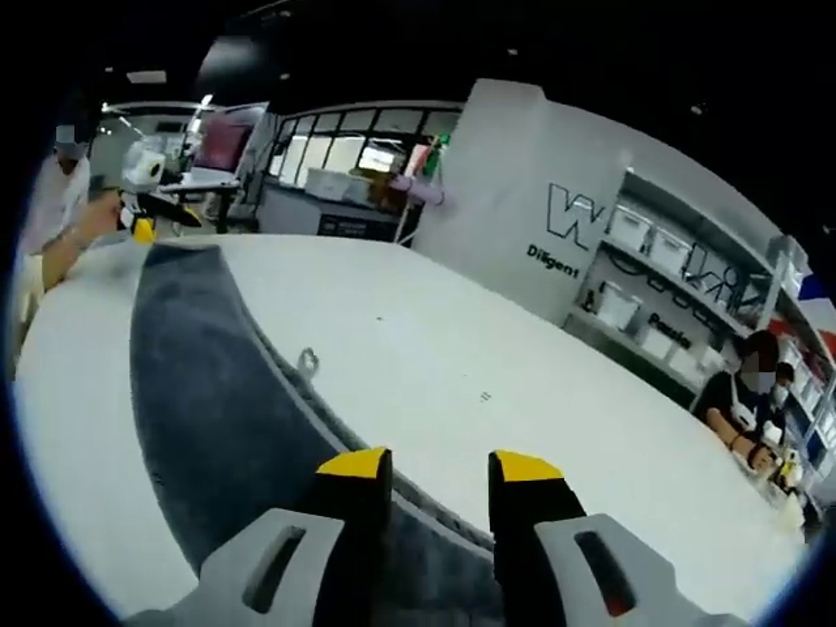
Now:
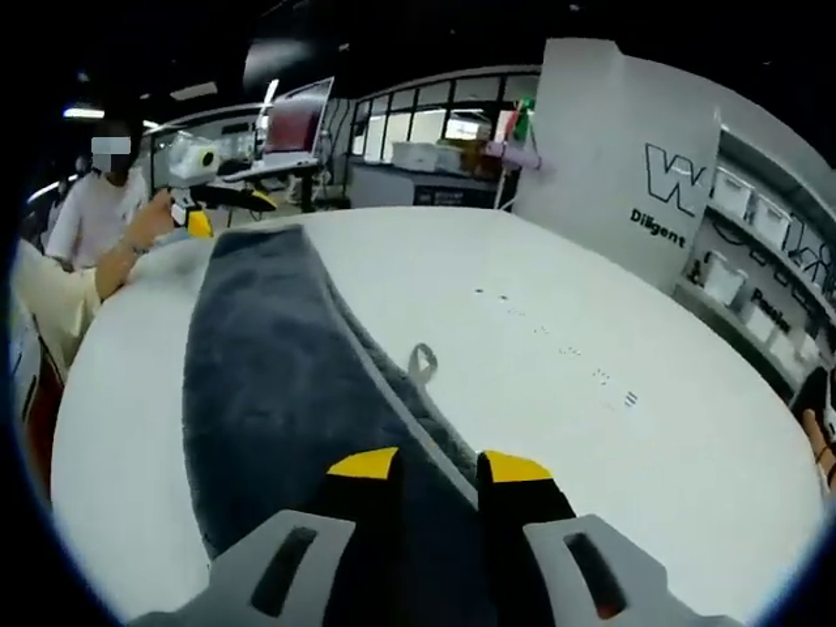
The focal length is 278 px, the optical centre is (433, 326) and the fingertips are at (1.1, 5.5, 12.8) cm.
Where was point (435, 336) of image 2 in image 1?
[323, 348]
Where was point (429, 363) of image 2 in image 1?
[313, 364]
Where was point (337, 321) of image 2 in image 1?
[250, 334]
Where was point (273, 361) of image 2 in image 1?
[202, 360]
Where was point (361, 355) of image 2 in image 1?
[269, 363]
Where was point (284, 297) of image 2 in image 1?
[205, 309]
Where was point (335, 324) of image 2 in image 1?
[248, 336]
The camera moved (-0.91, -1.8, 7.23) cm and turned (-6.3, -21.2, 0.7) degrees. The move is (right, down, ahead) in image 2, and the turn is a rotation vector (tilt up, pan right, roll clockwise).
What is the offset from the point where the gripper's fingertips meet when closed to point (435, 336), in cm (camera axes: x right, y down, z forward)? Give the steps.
In image 1: (323, 348)
Lens distortion: too large to triangulate
Depth ≈ 26.3 cm
Right of the camera = (x − centre x) × depth / focal length = (435 − 433) × 26.3 / 278 = 0.2 cm
Down from the camera = (y − centre y) × depth / focal length = (336 − 326) × 26.3 / 278 = 0.9 cm
From the fingertips = (right, down, depth) − fingertips = (0.2, 0.9, 26.3) − (1.1, 5.5, 12.8) = (-0.9, -4.6, 13.5) cm
If I closed now, would that point be between the fingertips? no
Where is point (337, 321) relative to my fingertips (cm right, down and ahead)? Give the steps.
In image 1: (250, 334)
Lens distortion: too large to triangulate
Depth ≈ 24.1 cm
Right of the camera ≈ -8.7 cm
Down from the camera ≈ -0.4 cm
From the fingertips = (right, down, depth) − fingertips = (-8.7, -0.4, 24.1) − (1.1, 5.5, 12.8) = (-9.8, -5.9, 11.3) cm
If I closed now, would that point be between the fingertips? no
